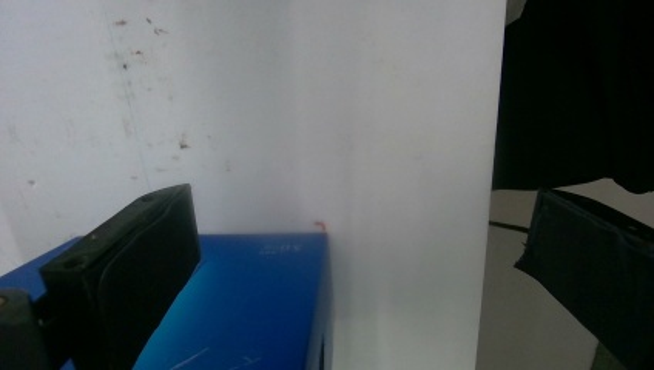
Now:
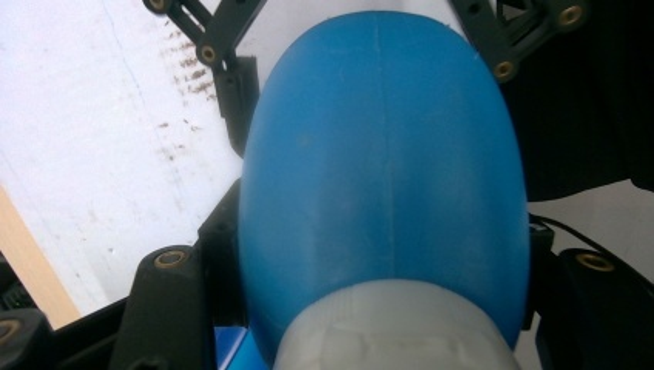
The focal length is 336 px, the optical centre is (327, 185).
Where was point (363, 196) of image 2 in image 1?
out of view
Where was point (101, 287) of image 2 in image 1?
[11, 233]
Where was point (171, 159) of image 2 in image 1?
[125, 68]
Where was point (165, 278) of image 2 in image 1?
on the gripper
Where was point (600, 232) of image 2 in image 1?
hidden
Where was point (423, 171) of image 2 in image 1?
out of view
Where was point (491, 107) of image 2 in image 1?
moved
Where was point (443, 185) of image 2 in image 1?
out of view
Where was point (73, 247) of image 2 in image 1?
out of view
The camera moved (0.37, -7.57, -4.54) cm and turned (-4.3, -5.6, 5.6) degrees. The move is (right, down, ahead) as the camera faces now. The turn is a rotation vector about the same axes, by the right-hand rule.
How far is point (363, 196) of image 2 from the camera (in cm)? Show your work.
Match in image 1: out of view, so can't triangulate
Depth: about 6.5 cm
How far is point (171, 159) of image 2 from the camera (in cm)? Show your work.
Match in image 1: (125, 68)
Lens distortion: small
Corrected for the turn = (125, 68) rotated by (4.3, 5.6, -5.6) degrees = (152, 65)
Parallax in y = 65 - 159 = -94 px
Pixels from centre = 65 - 185 = -120 px
Depth = (focal length * move down - pixels from centre * move ahead) / parallax = (336 * (-7.57) - (-120) * (-4.54)) / (-94) = (-2543.52 - 544.8) / (-94) = -3088.32 / (-94) = 32.9 cm
